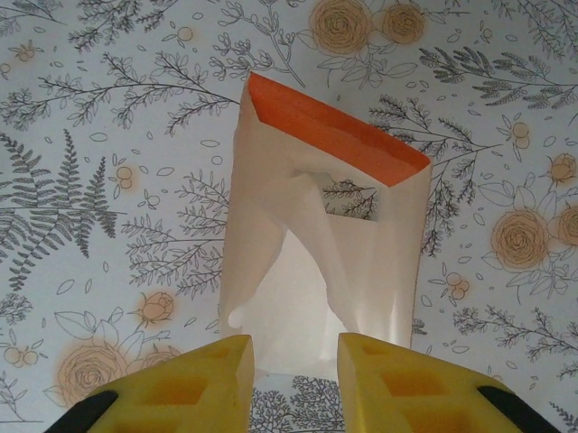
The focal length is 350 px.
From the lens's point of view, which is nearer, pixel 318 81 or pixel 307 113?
pixel 307 113

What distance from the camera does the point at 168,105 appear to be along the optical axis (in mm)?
216

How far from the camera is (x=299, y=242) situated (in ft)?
0.700

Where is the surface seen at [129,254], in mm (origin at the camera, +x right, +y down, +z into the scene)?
(-98, 23, 213)

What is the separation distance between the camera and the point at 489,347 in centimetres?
22.7

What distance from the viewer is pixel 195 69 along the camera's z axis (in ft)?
0.714

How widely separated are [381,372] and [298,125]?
6.5 centimetres

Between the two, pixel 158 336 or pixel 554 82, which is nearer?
pixel 158 336

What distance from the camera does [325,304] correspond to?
0.217 m

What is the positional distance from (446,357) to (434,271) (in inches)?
2.19

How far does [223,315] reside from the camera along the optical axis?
214mm

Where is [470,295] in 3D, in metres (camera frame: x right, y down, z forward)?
(0.115, 0.051, 0.226)

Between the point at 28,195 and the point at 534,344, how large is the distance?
33.2 cm

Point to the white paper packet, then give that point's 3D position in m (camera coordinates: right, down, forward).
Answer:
[317, 262], at (0.016, 0.028, 0.215)

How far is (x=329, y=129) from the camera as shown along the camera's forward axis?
9.3 cm

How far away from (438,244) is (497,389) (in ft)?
0.569

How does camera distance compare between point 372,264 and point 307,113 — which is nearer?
point 307,113

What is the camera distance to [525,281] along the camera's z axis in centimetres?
22.9
